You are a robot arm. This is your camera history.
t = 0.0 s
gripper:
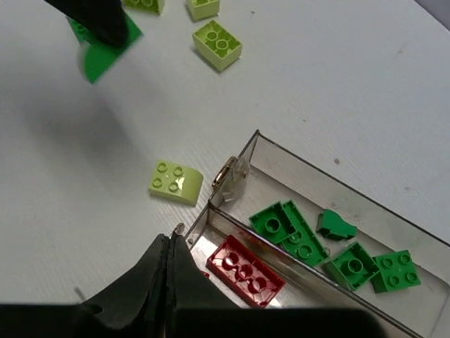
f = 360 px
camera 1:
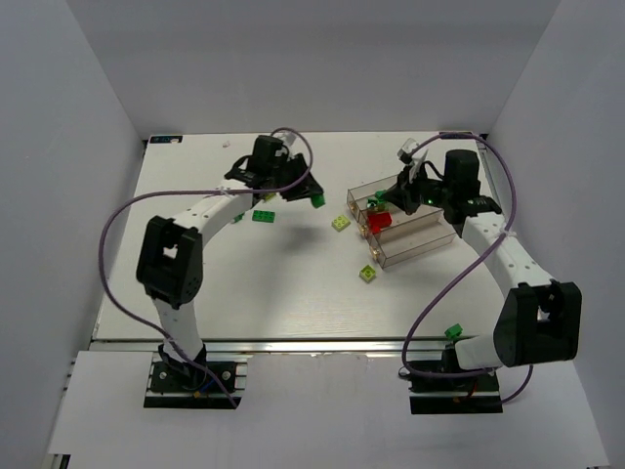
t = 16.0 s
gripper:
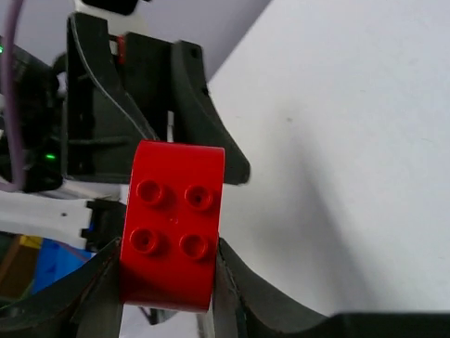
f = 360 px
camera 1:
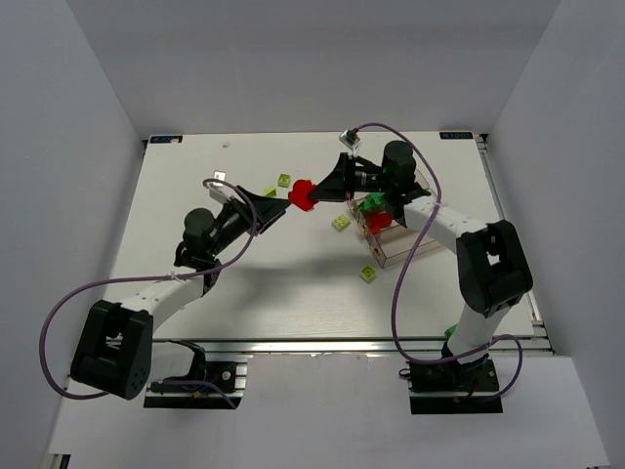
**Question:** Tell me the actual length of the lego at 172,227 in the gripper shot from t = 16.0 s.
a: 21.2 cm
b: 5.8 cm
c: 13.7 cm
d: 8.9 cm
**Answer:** b

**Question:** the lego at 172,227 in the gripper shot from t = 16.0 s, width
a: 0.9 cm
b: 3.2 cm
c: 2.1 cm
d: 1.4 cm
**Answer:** b

